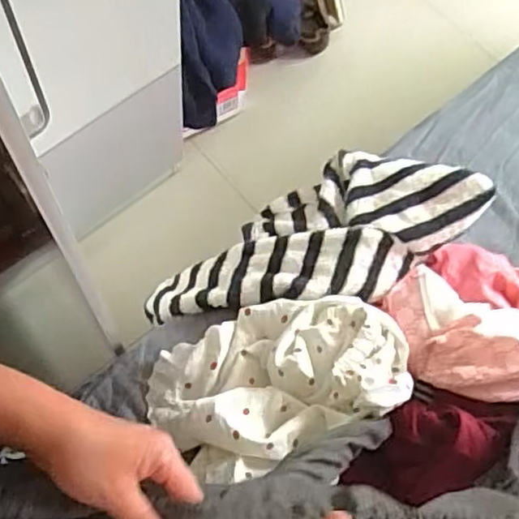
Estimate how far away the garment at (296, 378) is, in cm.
83.8
